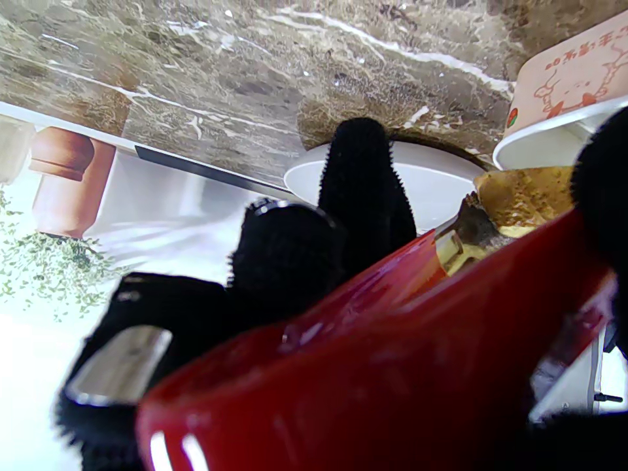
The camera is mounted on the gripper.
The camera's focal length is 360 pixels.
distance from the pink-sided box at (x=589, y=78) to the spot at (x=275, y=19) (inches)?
The estimated distance from the spot at (x=275, y=19) to the pink-sided box at (x=589, y=78) is 6.7 in.
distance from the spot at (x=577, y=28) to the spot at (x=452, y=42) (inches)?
The estimated distance from the spot at (x=452, y=42) to the spot at (x=577, y=28) is 2.4 in.
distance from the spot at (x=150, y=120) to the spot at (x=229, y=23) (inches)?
The estimated distance from the spot at (x=229, y=23) to the spot at (x=150, y=120) is 9.4 in.
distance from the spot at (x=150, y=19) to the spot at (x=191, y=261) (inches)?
The estimated distance from the spot at (x=191, y=261) to the spot at (x=150, y=19) is 17.8 in.
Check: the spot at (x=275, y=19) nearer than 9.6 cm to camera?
no
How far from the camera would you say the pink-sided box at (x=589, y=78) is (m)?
Relative to the camera, the pink-sided box at (x=589, y=78) sits at a depth of 0.151 m.
